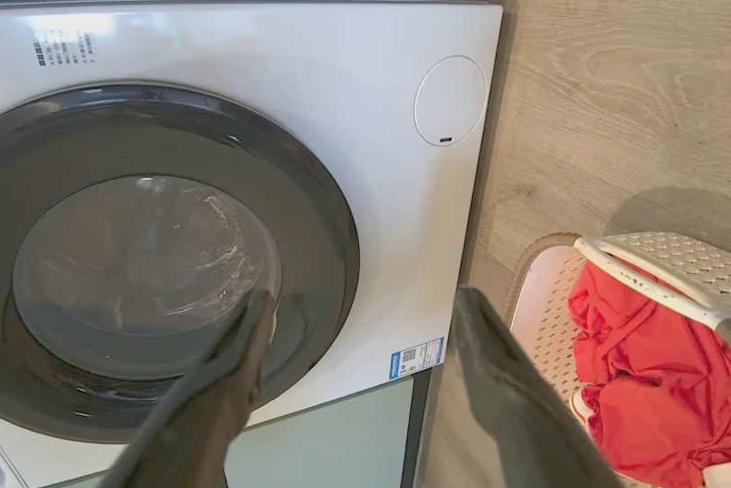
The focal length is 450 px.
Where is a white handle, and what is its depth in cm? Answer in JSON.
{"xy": [596, 248], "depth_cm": 34.8}
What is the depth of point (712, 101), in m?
0.382
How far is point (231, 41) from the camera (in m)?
0.460
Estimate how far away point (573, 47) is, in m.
0.511
